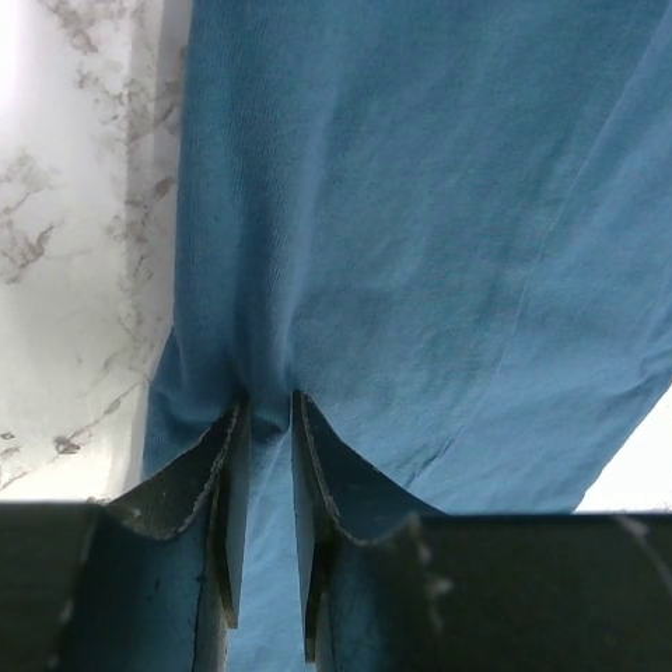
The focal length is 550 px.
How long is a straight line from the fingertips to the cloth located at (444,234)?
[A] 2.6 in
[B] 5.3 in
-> A
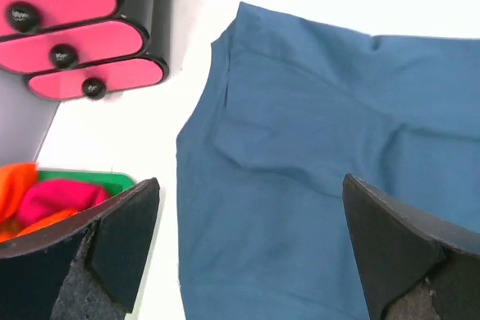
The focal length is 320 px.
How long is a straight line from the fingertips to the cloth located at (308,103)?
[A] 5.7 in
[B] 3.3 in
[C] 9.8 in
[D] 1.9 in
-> C
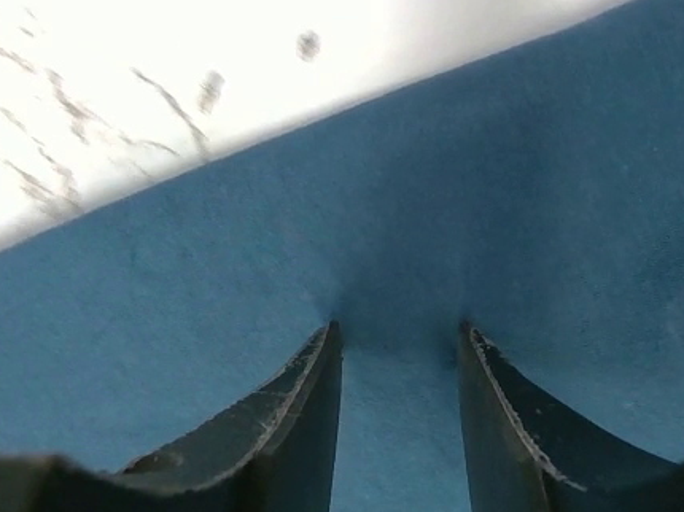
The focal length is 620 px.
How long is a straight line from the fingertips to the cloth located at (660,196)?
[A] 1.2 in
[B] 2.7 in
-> B
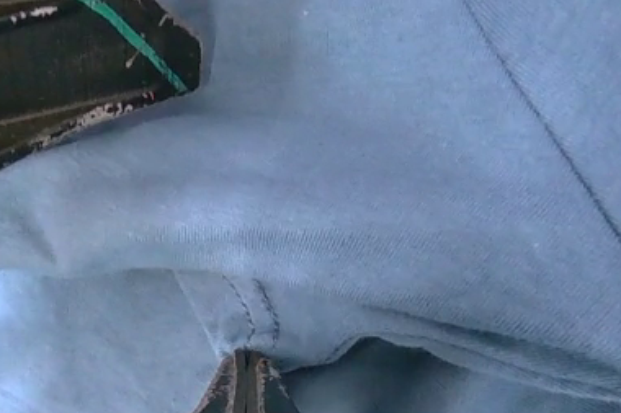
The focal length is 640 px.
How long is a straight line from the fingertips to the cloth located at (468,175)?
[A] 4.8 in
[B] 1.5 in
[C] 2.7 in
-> C
